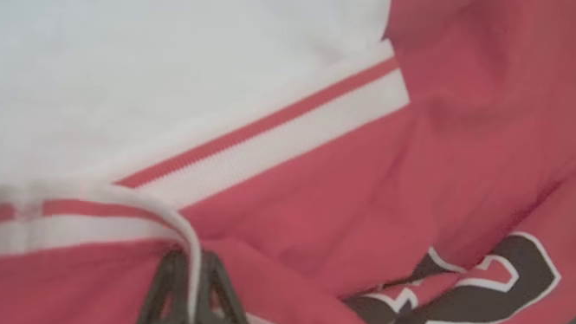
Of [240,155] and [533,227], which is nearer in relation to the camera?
[240,155]

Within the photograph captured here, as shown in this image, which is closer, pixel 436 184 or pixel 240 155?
pixel 240 155

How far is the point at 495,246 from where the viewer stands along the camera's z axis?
0.180 m

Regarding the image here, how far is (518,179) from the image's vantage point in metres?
0.190

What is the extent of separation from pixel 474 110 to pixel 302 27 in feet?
0.241

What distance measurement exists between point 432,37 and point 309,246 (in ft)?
0.284

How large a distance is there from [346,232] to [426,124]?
0.050 m

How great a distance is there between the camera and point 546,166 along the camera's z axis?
0.202 metres

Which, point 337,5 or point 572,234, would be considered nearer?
point 337,5

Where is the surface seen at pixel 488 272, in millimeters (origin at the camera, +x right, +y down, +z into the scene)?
(72, 41, 168)

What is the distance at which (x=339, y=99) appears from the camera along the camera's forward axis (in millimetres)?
141

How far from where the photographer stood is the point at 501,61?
176 mm

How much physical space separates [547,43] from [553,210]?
65mm

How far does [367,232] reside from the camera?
5.85 inches

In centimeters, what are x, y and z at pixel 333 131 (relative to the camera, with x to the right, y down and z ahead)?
(1.3, -0.9, 14.0)

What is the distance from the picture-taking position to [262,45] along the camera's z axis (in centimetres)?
13.2

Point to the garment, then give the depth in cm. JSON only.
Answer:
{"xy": [450, 181], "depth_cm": 17.1}

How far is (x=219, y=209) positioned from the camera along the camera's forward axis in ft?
0.395
